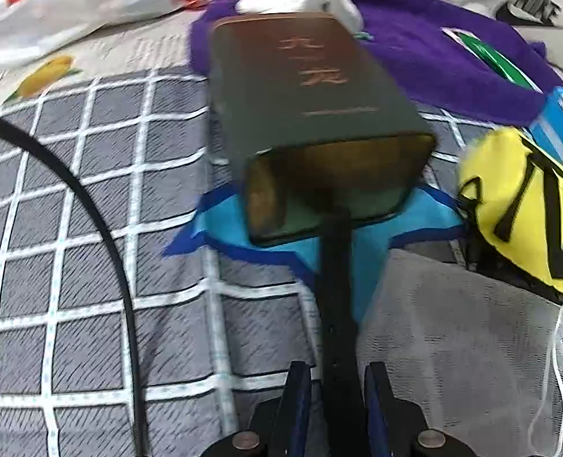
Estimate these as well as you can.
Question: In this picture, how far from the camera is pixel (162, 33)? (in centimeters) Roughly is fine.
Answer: It's 30 cm away.

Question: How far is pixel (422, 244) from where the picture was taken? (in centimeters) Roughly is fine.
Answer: Roughly 17 cm from the viewpoint.

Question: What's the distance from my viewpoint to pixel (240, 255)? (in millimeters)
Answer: The camera is 158 mm from pixel (240, 255).

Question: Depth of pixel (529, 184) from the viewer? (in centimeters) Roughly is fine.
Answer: 15 cm.

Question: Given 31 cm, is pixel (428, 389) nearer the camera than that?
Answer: yes

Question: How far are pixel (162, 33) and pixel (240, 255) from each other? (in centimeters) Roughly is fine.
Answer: About 27 cm, straight-line.

